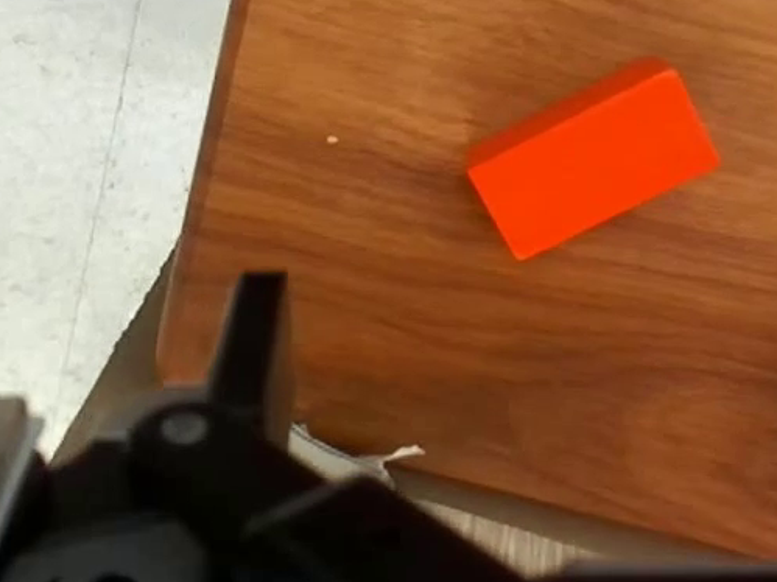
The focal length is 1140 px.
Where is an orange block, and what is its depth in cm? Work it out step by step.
Pixel: (609, 150)
Edge pixels: (488, 208), (692, 106)
Size in pixels = √((692 - 488)² + (208 - 106)²) = 228 px
Actual size ≈ 6.0 cm
Depth = focal length × actual size / size in pixels = 1140 × 6.0 / 228 = 30.0 cm
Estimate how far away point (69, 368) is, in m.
1.190
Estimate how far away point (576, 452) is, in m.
0.354
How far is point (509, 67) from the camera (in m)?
0.328
